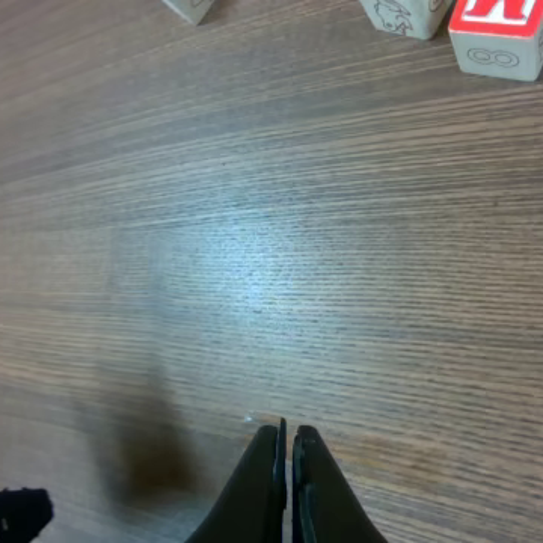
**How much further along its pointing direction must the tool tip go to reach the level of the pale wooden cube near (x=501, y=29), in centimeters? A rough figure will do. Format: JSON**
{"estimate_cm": 12}

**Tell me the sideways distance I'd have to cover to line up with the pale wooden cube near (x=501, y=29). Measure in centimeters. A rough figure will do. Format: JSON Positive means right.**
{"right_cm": 7}

